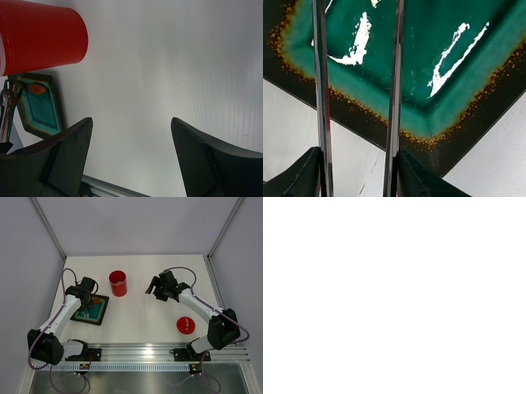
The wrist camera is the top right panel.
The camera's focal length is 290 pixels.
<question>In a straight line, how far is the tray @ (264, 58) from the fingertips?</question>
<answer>14.3 centimetres</answer>
